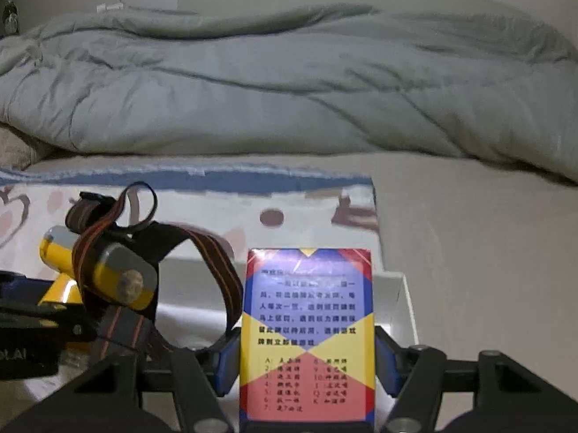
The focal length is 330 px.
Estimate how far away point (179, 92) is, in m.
0.487
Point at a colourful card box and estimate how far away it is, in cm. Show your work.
Location: (306, 363)
Edge pixels: (242, 334), (373, 336)
Span in the image = √((373 − 242)² + (336 − 334)²) = 131 px
True span ≈ 5.2 cm
Distance from the camera = focal length × true span / span in the image = 330 × 5.2 / 131 = 13.1 cm
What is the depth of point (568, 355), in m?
0.224
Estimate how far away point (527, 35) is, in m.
0.593
